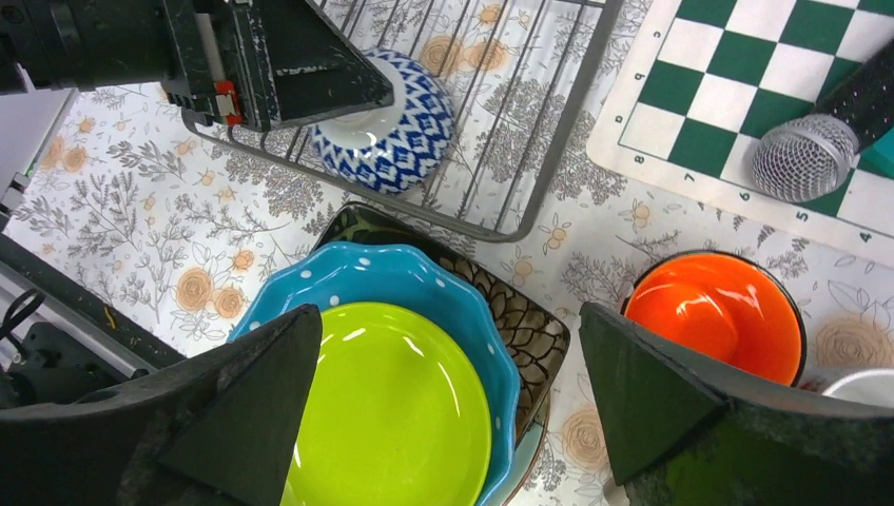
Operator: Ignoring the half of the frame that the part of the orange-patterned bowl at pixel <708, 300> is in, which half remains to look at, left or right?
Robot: Left.
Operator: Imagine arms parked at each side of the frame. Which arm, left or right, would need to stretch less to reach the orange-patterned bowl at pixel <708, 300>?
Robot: Right.
